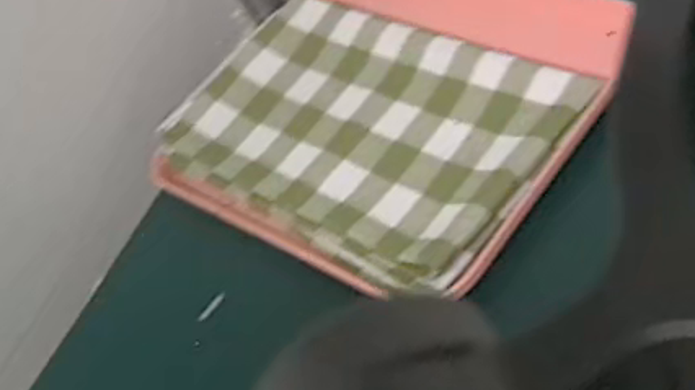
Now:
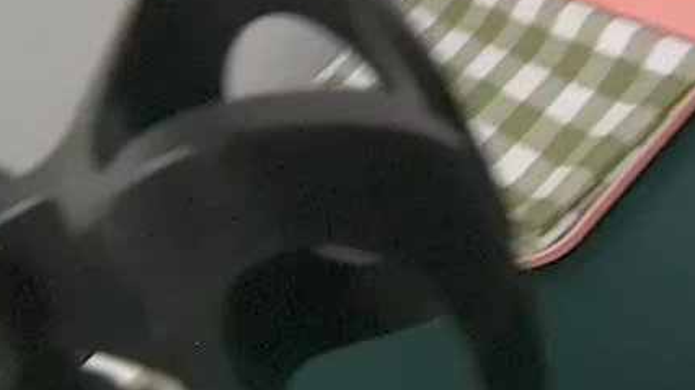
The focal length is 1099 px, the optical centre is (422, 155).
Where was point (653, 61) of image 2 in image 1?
[533, 92]
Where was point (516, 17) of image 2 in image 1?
[378, 54]
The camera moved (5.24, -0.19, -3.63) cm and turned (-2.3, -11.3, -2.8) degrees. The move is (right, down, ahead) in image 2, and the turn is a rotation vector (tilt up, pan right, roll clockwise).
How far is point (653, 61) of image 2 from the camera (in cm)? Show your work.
Match in image 1: (533, 92)
Lens distortion: small
Without the rotation = (533, 92) rotated by (2.3, 11.3, 2.8) degrees = (764, 55)
Parallax in x = 764 − 653 = 111 px
Pixels from centre = 764 − 422 = 342 px
Depth = (focal length × move right − pixels from centre × move ahead) ÷ parallax = (1099 × 5.24 − 342 × (-3.63)) ÷ 111 = (5758.76 − (-1241.46)) ÷ 111 = 7000.22 ÷ 111 = 63.1 cm
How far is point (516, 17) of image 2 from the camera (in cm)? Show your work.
Match in image 1: (378, 54)
Lens distortion: small, but non-square pixels can throw off triangulation
Depth ≈ 74.1 cm
